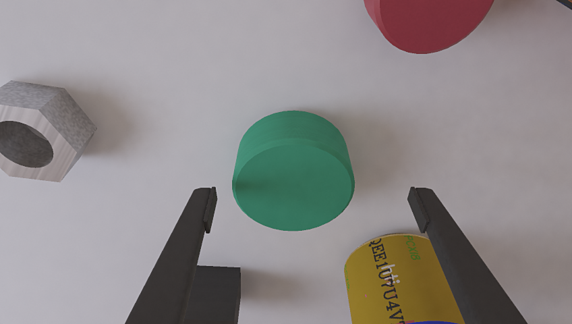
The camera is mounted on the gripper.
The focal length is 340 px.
The camera depth at the nut at column 49, row 121 is 11.7 cm.
The camera depth at the cylinder at column 293, row 171 is 12.3 cm.
The camera depth at the block at column 215, row 296 is 17.8 cm.
The camera depth at the surface at column 375, row 71 is 12.4 cm.
